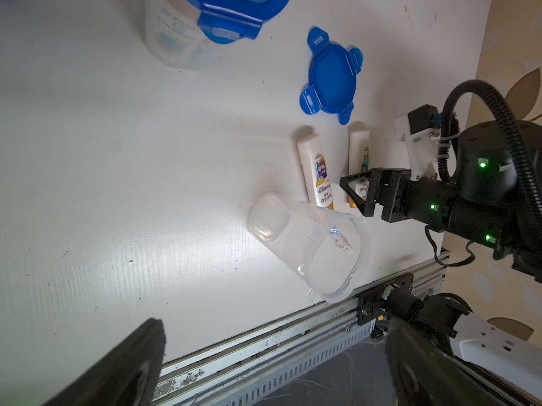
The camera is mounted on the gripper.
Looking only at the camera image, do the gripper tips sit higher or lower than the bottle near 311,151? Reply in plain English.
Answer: In the camera image, the gripper tips appear lower than the bottle near 311,151.
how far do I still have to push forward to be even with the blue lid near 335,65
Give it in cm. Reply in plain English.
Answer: The blue lid near 335,65 lies ahead of the gripper tips, along the gripper axis, by 30.9cm.
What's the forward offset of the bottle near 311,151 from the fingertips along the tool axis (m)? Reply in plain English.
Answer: The forward offset of the bottle near 311,151 from the gripper's fingertips along the approach axis is 0.245m.
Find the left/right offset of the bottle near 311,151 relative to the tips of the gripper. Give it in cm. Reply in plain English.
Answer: To line the gripper up with the bottle near 311,151, it needs to move 5.0cm to the right.
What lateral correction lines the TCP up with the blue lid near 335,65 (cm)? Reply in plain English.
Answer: Measured sideways from the fingers, the position of the blue lid near 335,65 is 8.7cm to the right.
